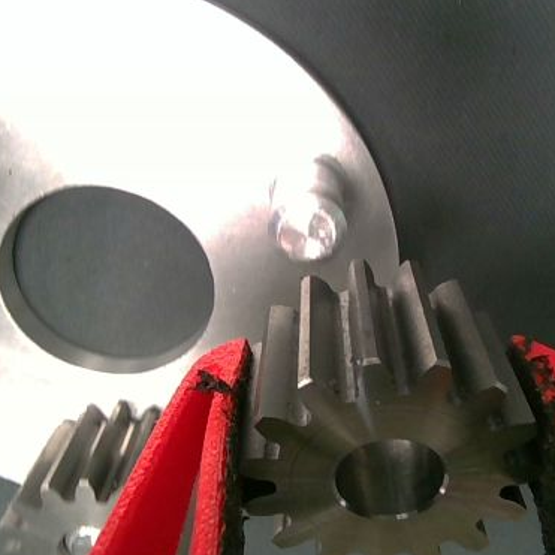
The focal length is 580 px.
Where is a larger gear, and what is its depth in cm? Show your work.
Position in the image: (392, 416)
Edge pixels: (252, 412), (533, 420)
Size in the image = √((533 − 252)² + (420 − 412)²) = 281 px
Actual size ≈ 3.7 cm
Distance from the camera = focal length × actual size / size in the image = 580 × 3.7 / 281 = 7.6 cm
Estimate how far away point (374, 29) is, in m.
0.12
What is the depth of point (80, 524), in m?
0.13
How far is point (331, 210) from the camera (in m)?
0.11
